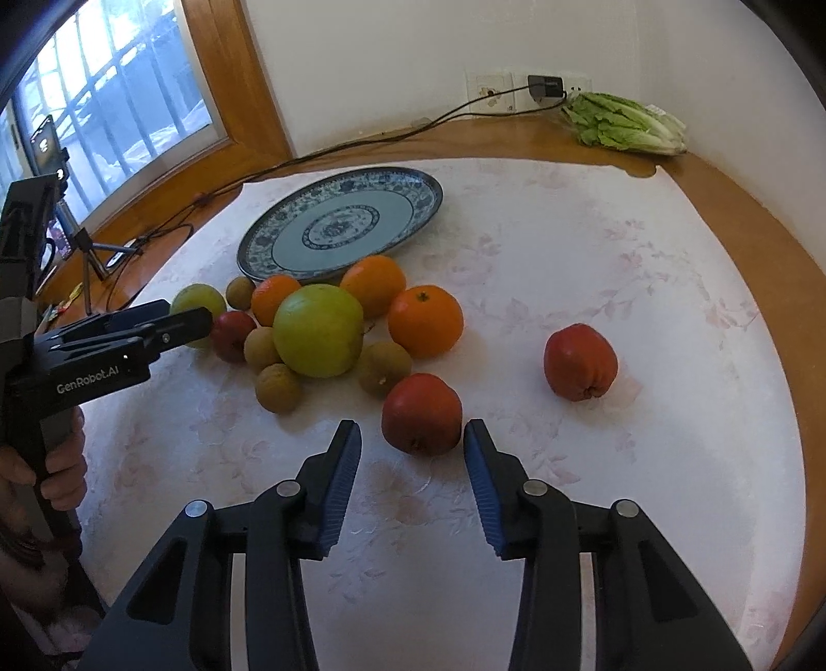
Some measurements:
With the red apple at column 421, row 413 as the fixed target, is the white cloth at column 568, row 248 moved down or up in the image?
Down
In image coordinates, must the patterned plate at column 289, row 245 move up or down to reach the red apple at column 421, row 413?
Down
Keeping the patterned plate at column 289, row 245 where it is, which way must the red apple at column 421, row 413 be moved to reach it, right or left?
Left
The white cloth at column 568, row 248 is the target. Which way does the patterned plate at column 289, row 245 have to move in the image to reach it, right or left?
Right
For grasp planning: is the width of the red apple at column 421, row 413 more than 6 cm? (yes/no)
No
To end up at the red apple at column 421, row 413, does the patterned plate at column 289, row 245 have to move farther from the camera or closer to it?
Closer
